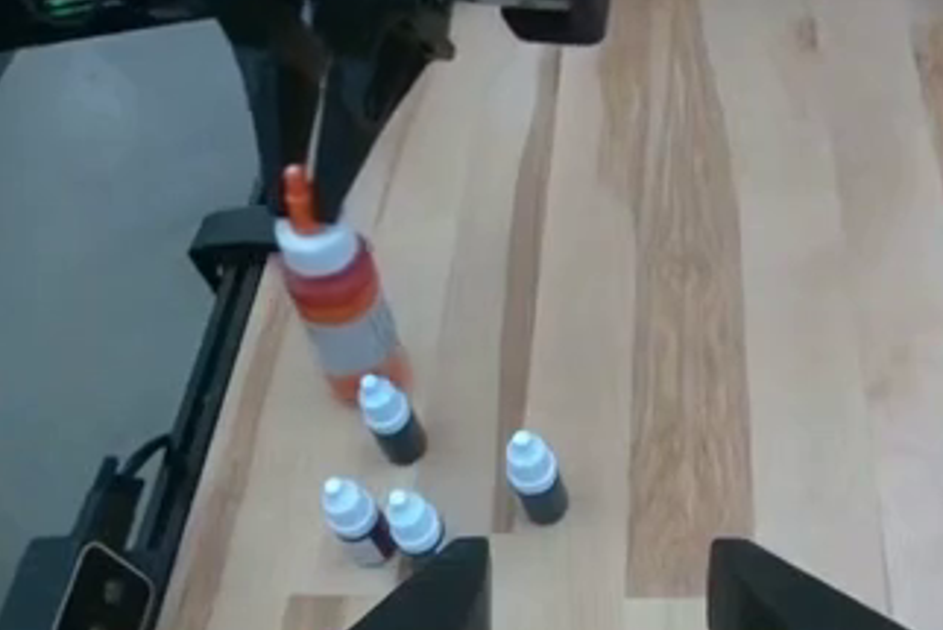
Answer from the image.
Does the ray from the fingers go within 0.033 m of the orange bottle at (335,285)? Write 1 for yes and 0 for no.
0
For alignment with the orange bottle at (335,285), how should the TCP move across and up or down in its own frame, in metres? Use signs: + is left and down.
0.075, 0.024
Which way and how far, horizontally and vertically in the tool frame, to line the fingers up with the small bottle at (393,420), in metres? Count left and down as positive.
0.056, 0.078
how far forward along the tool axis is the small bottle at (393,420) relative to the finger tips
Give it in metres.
0.250
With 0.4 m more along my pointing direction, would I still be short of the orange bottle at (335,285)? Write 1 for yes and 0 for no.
0
